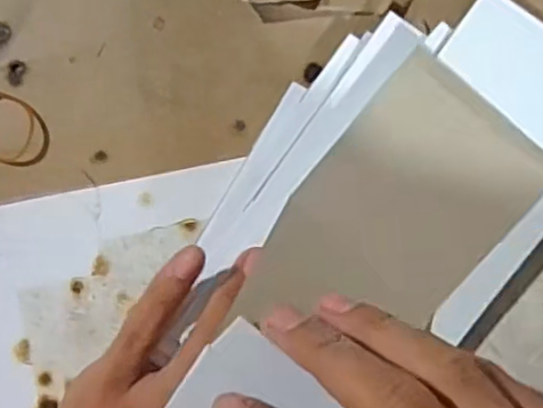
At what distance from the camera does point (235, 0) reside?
293mm

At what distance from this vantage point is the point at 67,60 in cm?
28.5

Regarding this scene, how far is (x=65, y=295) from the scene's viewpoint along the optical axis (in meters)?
0.29

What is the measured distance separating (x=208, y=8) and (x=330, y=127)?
0.07 meters

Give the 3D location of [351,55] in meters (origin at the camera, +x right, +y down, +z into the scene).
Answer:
(0.030, -0.060, 0.287)

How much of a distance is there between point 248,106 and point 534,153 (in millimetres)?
112

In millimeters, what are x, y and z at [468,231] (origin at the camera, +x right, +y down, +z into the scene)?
(75, 11, 292)

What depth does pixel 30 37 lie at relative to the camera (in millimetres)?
284

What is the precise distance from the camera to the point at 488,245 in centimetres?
29.4

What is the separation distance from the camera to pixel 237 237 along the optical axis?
0.28m

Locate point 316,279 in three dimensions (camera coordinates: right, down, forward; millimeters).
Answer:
(16, 31, 285)

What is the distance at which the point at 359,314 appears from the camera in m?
0.25

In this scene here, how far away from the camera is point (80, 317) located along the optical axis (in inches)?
11.53

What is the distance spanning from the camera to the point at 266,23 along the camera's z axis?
11.67 inches
